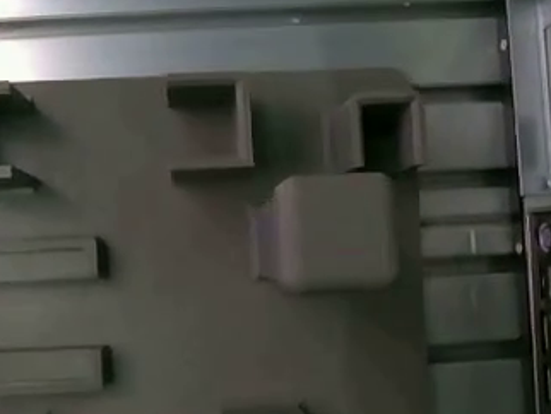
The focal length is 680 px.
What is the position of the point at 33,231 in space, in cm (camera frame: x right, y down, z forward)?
(-10.6, 1.1, 28.7)

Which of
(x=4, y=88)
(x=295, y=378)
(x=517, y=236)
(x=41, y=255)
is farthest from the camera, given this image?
(x=517, y=236)

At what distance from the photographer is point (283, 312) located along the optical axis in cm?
30.0

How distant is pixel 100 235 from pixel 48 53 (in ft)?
0.28

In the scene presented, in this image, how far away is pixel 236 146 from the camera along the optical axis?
0.27 m

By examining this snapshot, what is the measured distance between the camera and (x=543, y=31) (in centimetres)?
31.6

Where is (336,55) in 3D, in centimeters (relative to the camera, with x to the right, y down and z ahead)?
(2.7, -6.9, 31.6)

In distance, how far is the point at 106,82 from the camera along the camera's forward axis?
0.967 ft

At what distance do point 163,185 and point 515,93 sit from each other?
163mm

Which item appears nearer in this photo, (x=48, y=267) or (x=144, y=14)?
(x=48, y=267)

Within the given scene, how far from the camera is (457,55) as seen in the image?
1.065ft

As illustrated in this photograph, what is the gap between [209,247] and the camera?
0.30 metres

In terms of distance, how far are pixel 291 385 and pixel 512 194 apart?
0.13 meters

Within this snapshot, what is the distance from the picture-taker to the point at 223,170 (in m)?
0.27

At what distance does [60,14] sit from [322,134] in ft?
0.43

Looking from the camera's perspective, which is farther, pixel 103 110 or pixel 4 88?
pixel 103 110

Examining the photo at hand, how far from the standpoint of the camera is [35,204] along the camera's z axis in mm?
288

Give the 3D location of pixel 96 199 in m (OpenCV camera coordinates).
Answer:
(-0.078, -0.003, 0.291)

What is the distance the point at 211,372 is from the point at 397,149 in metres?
0.12

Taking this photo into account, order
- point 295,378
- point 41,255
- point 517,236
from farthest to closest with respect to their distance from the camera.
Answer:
point 517,236
point 295,378
point 41,255

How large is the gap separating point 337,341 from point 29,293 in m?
0.14

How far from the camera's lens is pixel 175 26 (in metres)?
0.31

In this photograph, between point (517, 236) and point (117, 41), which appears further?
point (517, 236)
